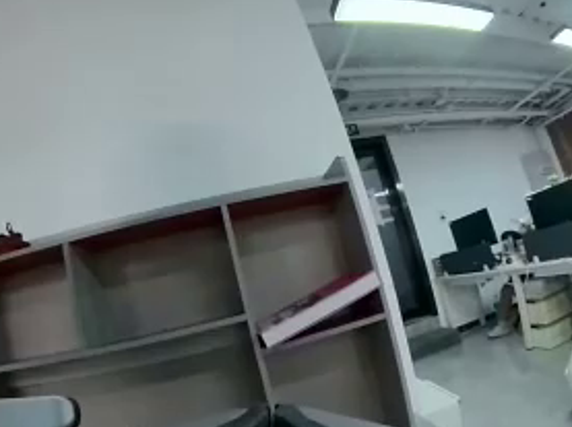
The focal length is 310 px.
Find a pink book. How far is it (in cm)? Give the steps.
Pixel: (345, 289)
Edges: (262, 337), (375, 273)
Apparent size = sqrt((375 - 262)^2 + (337 - 273)^2) = 130 px
Physical size ≈ 23.4 cm
Depth = focal length * physical size / apparent size = 310 * 23.4 / 130 = 55.8 cm
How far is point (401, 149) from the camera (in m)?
3.630
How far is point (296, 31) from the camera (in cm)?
80.1
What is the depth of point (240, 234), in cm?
69.4
